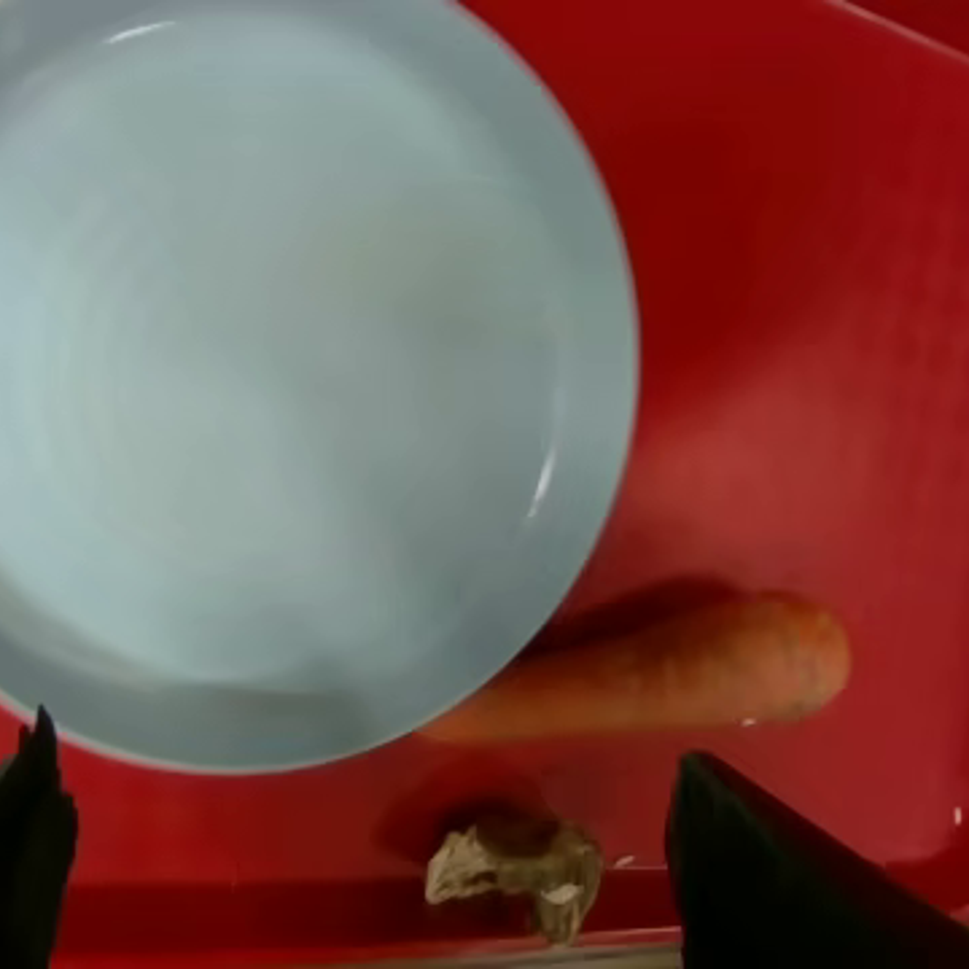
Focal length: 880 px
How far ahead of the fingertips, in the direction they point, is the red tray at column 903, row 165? 0.217 m.
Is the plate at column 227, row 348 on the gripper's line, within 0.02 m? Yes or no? No.
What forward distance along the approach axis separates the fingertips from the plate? 0.131 m.
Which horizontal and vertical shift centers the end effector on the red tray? Right by 0.167 m, up by 0.043 m.
